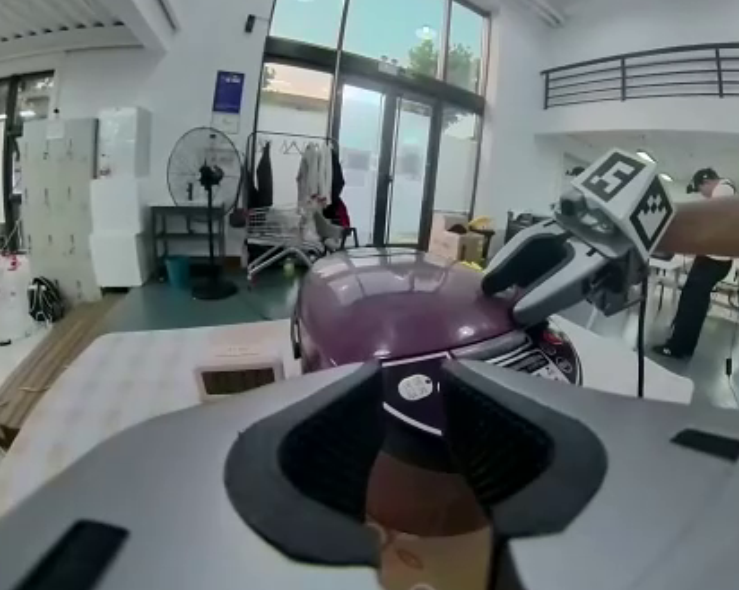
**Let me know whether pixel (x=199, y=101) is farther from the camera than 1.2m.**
yes

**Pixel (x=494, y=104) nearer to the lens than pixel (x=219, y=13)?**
no

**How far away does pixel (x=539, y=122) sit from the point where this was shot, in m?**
3.92

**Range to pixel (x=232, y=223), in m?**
2.74

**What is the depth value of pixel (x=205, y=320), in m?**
2.02

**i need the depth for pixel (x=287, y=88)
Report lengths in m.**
2.65

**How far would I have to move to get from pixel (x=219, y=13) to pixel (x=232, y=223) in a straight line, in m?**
2.37

